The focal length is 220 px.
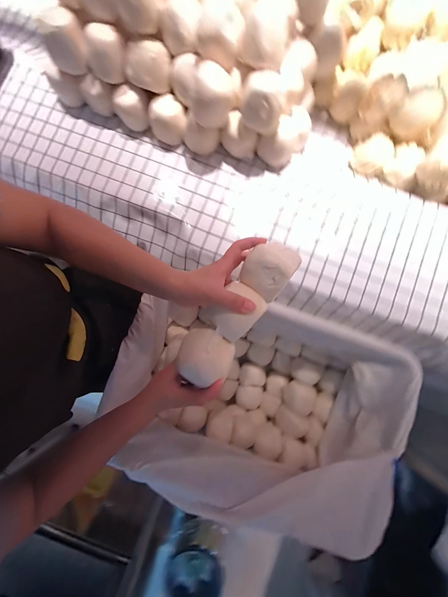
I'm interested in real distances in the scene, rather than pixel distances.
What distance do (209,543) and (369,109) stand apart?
1.76 metres

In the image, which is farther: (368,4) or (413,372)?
(368,4)

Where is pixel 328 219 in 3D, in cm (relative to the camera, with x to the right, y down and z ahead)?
(25.4, -19.2, 52.5)

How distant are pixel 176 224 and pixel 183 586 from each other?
1609mm

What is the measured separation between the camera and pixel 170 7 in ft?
1.32

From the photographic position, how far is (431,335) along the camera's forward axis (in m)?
0.50

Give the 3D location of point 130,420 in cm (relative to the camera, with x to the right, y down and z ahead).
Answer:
(-15.1, 19.6, 34.7)

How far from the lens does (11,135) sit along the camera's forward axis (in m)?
0.58

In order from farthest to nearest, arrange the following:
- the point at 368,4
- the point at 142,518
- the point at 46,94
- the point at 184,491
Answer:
the point at 142,518 → the point at 46,94 → the point at 368,4 → the point at 184,491

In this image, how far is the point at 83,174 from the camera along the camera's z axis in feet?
1.84

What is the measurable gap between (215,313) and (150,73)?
55.0cm

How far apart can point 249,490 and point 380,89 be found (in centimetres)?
91.7

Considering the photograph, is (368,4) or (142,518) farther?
(142,518)

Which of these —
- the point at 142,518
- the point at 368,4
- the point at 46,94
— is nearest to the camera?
the point at 368,4

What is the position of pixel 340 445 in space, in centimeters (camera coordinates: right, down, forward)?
(30.6, 38.4, 56.5)

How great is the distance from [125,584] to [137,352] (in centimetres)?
80.1

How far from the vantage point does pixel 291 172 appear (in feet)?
1.79

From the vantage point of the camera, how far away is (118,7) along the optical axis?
0.41 metres

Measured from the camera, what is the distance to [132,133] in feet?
1.85

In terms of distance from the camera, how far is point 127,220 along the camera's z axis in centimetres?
57.1

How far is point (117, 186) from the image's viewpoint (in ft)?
1.80

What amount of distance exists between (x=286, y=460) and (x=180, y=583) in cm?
105.8

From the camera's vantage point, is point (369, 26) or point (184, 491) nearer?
point (184, 491)
